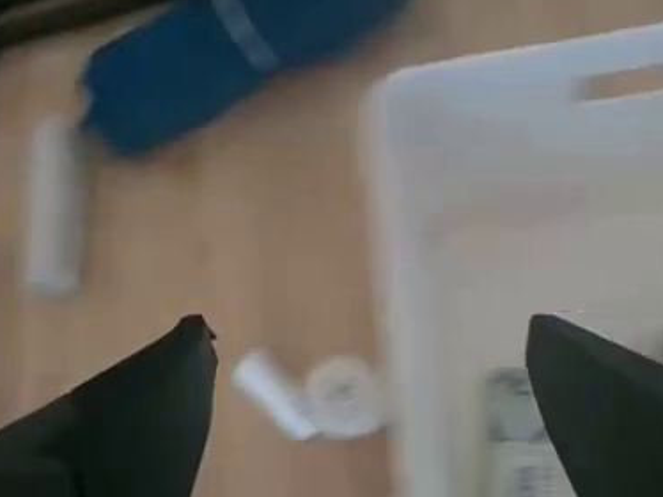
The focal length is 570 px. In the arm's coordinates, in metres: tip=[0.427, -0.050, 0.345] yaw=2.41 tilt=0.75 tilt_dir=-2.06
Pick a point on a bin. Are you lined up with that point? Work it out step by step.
Bin: pixel (614, 160)
Going straight down, the gripper lands at: (444, 435)
Gap right in the picture: about 0.131 m
Gap up in the picture: about 0.177 m
Picture right, in the arm's axes = (cos(yaw), sin(yaw)) = (cos(2.41), sin(2.41)) = (-0.744, 0.668)
Picture up, in the arm's axes = (-sin(yaw), cos(yaw)) = (-0.668, -0.744)
Move = gap right * picture right + gap up * picture up = 0.131 * (-0.744, 0.668) + 0.177 * (-0.668, -0.744) = (-0.216, -0.044) m
Goal = tip + move = (0.427, -0.050) + (-0.216, -0.044) = (0.211, -0.094) m
Length of the move = sqrt((-0.216)^2 + (-0.044)^2) = 0.220 m
Lined up (within 0.02 m)? 0.220 >= 0.02, so no
